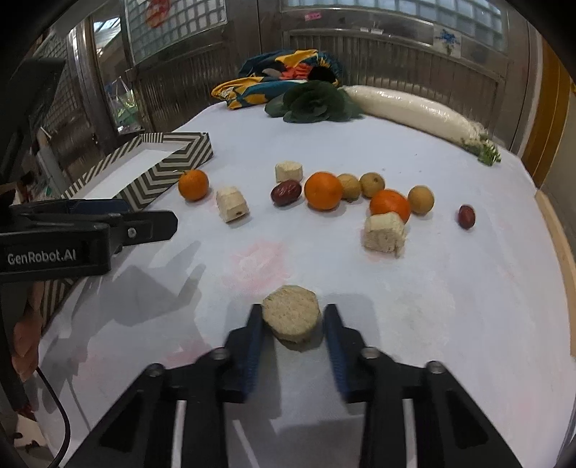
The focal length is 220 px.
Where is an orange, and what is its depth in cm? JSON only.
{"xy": [323, 189], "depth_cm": 16.7}
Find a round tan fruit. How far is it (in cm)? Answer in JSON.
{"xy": [373, 182], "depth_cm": 18.0}
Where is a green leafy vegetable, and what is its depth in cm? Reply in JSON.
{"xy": [313, 101], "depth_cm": 32.9}
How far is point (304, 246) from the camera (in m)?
0.163
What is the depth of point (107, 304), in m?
0.137
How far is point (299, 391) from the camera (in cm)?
10.2
